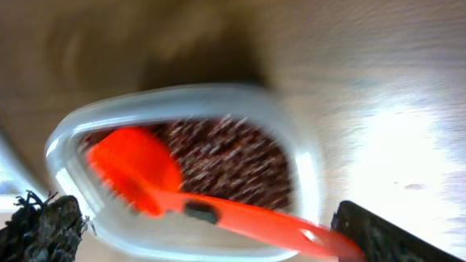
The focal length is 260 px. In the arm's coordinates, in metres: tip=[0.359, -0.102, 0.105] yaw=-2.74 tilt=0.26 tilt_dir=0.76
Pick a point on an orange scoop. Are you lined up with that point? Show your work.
Orange scoop: at (132, 161)
Going straight down, the gripper lands at: (248, 87)
Gap right in the image ~ -0.056 m
Gap up in the image ~ -0.022 m
Image right, in the arm's axes = (cos(yaw), sin(yaw)) = (cos(-2.74), sin(-2.74)) = (-0.920, -0.391)
Image up, in the arm's axes = (-sin(yaw), cos(yaw)) = (0.391, -0.920)
Move = gap right * image right + gap up * image up = -0.056 * (-0.920, -0.391) + (-0.022) * (0.391, -0.920) = (0.043, 0.042) m
Goal = tip + move = (0.359, -0.102) + (0.043, 0.042) = (0.402, -0.060) m
Distance to move = sqrt(0.043**2 + 0.042**2) = 0.060 m
Lined up (within 0.02 m)? 0.060 >= 0.02, so no
